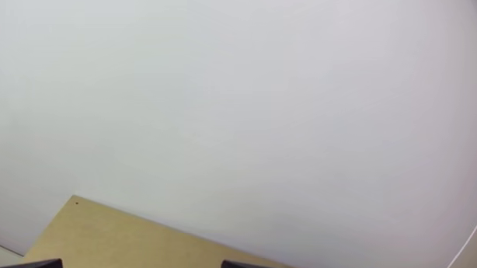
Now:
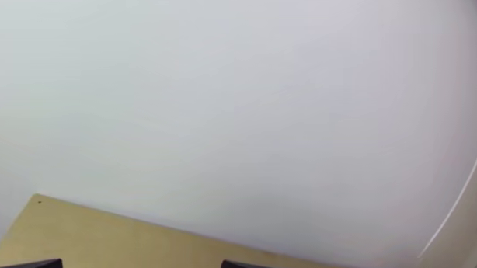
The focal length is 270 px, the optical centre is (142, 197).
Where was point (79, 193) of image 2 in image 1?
[116, 197]
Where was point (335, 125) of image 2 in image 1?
[362, 146]
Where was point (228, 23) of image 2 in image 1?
[267, 44]
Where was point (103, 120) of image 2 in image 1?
[145, 130]
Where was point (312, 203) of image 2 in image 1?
[337, 221]
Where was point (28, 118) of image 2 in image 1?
[72, 122]
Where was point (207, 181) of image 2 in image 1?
[239, 194]
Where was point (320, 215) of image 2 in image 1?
[343, 233]
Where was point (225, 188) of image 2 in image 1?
[256, 202]
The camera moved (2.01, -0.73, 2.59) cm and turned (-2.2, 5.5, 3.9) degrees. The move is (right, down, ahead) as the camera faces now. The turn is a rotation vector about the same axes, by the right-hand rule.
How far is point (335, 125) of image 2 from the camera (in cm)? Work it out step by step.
In image 1: (362, 146)
Lens distortion: too large to triangulate
Estimated depth ≈ 44.7 cm
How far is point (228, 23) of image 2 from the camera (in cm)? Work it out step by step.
In image 1: (267, 44)
Lens distortion: too large to triangulate
Estimated depth ≈ 36.9 cm
